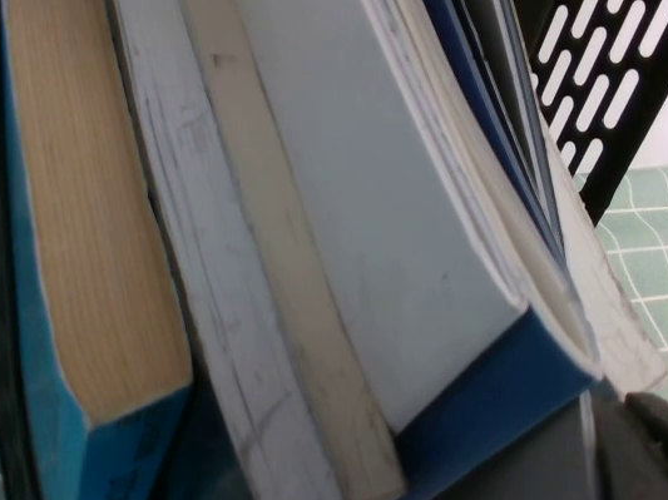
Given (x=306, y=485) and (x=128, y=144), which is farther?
(x=128, y=144)

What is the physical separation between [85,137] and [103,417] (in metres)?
0.067

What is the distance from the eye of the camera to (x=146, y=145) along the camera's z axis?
0.171 m

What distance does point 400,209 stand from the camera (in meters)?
0.141

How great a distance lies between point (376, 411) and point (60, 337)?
62mm

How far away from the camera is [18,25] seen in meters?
0.182

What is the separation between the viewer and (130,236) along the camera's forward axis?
0.162 meters

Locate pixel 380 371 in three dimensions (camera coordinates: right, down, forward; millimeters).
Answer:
(9, 24, 150)

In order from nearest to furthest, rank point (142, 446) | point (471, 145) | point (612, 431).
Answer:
point (612, 431) < point (471, 145) < point (142, 446)

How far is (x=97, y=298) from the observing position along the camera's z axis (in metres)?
0.150

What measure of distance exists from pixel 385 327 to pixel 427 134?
0.125ft

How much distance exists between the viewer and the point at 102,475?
0.543 feet

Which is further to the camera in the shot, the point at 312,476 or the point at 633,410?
the point at 312,476

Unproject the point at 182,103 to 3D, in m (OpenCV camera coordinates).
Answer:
(-0.035, -0.034, 0.179)

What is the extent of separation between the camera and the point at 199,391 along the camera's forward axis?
155 mm

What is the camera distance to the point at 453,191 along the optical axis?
12.9 cm

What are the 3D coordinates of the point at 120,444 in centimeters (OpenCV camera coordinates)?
(-4.3, 3.9, 15.4)

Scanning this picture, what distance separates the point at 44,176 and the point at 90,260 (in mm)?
22

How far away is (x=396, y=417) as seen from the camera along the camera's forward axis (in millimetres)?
148

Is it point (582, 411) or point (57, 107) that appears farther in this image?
point (57, 107)

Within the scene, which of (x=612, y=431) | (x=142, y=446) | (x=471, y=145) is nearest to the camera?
(x=612, y=431)

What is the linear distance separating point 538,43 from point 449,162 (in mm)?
280
